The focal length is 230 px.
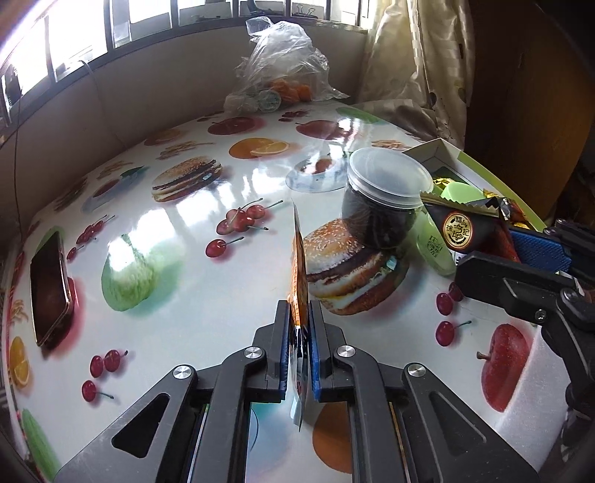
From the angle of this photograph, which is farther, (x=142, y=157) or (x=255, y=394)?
(x=142, y=157)

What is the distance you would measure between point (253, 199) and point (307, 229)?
65mm

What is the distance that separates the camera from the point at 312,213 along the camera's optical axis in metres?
0.210

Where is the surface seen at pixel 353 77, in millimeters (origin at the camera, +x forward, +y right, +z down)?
(567, 184, -557)

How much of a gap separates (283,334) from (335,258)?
10.1 cm

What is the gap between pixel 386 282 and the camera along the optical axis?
16.7 centimetres

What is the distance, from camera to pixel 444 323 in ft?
0.472

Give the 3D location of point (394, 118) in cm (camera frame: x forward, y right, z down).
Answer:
(53.2, 28.1, -37.6)

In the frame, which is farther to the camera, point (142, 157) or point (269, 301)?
point (142, 157)

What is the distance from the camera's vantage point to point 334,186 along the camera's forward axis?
0.236 m

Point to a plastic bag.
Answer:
(282, 74)

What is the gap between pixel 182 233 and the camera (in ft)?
0.637

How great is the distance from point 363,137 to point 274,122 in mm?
153

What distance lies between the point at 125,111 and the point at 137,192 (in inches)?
9.86

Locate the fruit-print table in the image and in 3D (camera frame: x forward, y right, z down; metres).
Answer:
[178,268], at (0.172, -0.097, 0.015)

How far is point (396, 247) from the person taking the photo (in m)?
0.187

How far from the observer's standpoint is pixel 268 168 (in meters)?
0.255

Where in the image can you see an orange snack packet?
(299,256)

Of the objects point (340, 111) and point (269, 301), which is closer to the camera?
point (269, 301)

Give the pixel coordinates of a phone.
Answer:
(48, 293)

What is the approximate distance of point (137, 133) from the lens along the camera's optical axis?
1.128 feet
